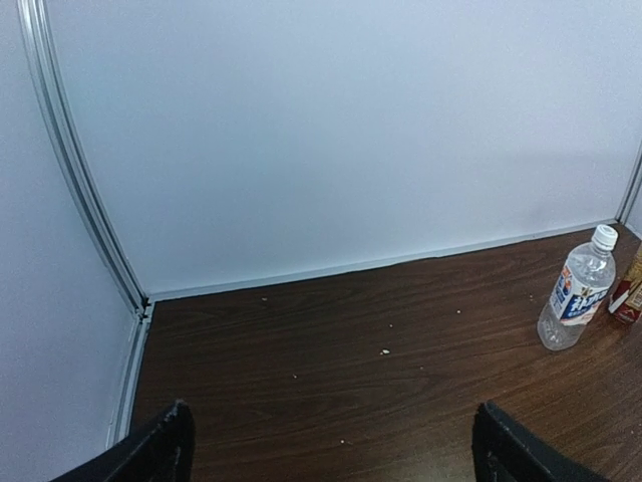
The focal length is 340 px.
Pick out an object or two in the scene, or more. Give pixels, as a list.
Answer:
- clear bottle (579, 301)

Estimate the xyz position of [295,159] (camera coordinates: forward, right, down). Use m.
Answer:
(0.476, -0.049, -0.134)

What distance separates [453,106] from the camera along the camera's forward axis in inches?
18.32

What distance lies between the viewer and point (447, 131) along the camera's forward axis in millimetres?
487

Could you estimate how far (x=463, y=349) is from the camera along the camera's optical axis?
0.433 metres

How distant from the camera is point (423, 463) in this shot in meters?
0.314

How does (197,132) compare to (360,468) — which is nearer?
(360,468)

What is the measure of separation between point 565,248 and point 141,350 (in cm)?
82.2

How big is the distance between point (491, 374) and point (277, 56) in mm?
505

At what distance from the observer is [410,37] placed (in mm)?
397

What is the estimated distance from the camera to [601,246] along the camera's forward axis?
31.3cm

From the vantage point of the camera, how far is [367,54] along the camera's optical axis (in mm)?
404

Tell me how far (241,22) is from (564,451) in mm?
667

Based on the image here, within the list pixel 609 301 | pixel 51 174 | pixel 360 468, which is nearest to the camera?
pixel 360 468

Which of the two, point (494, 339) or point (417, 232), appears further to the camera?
point (417, 232)

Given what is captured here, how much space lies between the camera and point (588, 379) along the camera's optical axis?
1.182 ft

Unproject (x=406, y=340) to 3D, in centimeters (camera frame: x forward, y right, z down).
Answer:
(45.6, 10.9, 12.6)

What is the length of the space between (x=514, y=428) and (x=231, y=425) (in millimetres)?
375
